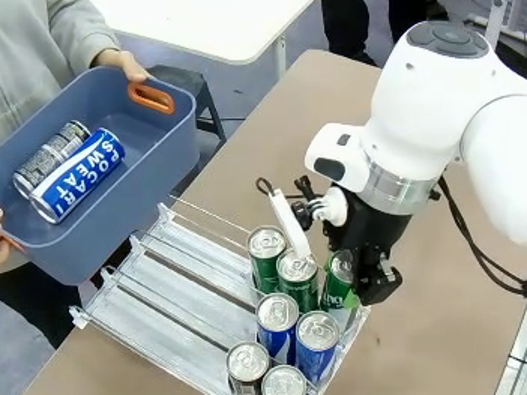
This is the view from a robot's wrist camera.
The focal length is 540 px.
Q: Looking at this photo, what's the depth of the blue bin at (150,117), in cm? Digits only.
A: 75.6
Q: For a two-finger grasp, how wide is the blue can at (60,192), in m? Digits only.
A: 0.050
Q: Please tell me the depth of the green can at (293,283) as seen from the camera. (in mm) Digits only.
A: 666
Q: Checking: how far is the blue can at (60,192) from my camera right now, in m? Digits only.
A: 0.644
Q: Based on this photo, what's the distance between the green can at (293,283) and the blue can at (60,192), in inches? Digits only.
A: 12.2
